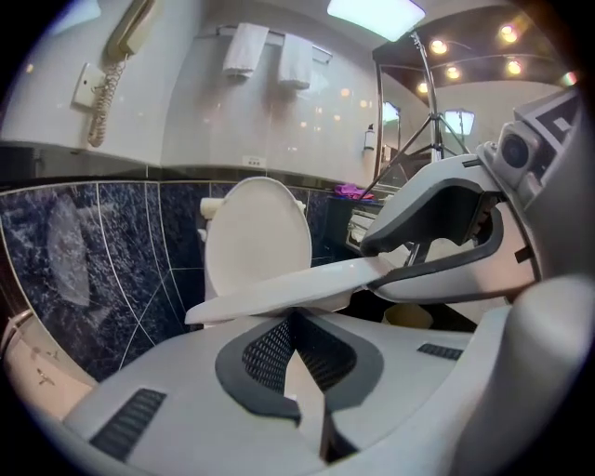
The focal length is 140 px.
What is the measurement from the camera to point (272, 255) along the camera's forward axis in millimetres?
471

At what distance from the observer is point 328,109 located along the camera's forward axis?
584 millimetres

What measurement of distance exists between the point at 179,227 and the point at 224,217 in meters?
0.320

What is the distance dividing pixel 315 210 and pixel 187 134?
0.703m

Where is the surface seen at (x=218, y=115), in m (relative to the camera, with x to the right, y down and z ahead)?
(-0.315, -0.504, 0.433)

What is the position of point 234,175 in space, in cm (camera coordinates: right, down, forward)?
(-25.6, -26.3, 54.5)

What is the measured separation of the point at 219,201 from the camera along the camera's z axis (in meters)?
0.508

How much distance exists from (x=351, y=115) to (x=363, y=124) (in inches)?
4.14

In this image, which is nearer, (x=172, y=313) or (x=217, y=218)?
(x=217, y=218)

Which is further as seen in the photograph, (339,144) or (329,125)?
(339,144)

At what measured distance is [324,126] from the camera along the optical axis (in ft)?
2.009

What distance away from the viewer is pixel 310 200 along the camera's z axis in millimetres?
720

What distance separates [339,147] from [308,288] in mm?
835

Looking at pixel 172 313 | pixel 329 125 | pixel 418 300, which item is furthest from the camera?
pixel 329 125

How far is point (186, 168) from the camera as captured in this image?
458mm

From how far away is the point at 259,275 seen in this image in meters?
0.458

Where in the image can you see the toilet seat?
[280, 287]

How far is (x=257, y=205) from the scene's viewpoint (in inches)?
17.21
